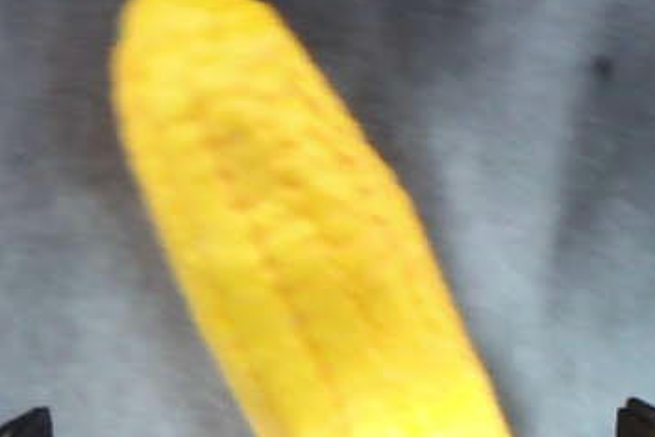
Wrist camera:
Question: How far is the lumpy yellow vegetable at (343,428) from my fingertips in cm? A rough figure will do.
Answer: My estimate: 1 cm.

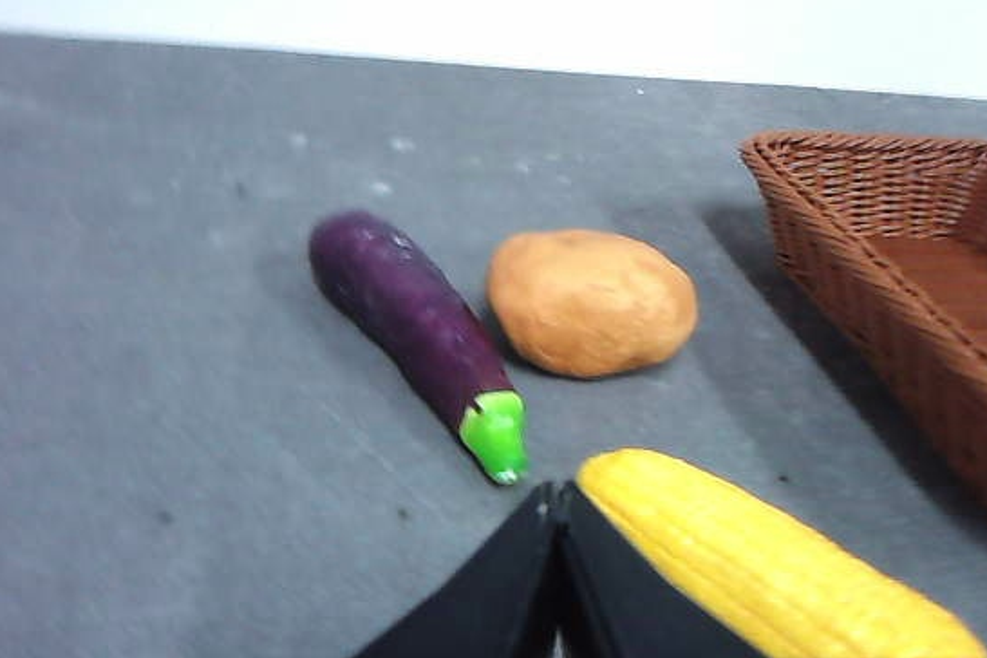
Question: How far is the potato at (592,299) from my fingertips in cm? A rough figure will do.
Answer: My estimate: 20 cm.

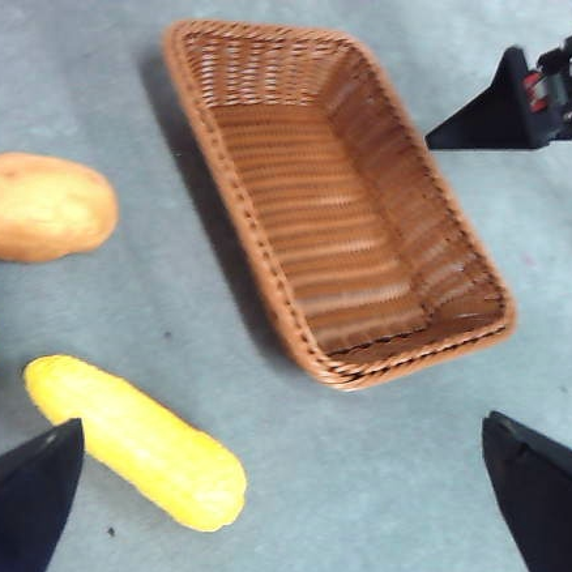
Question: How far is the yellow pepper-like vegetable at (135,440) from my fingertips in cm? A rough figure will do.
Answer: My estimate: 19 cm.

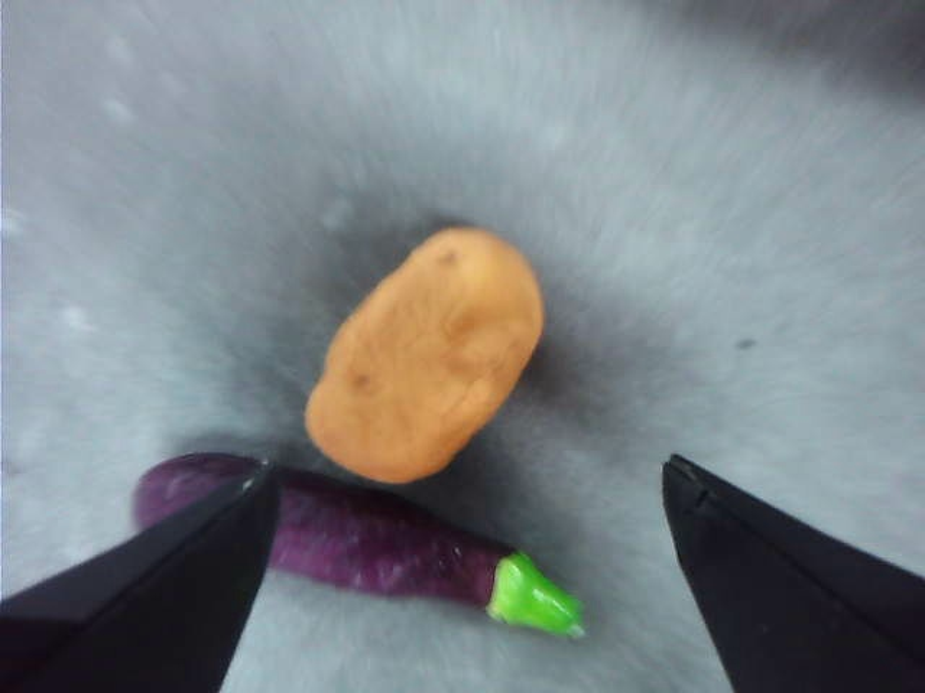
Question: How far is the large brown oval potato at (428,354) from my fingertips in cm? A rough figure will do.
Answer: My estimate: 9 cm.

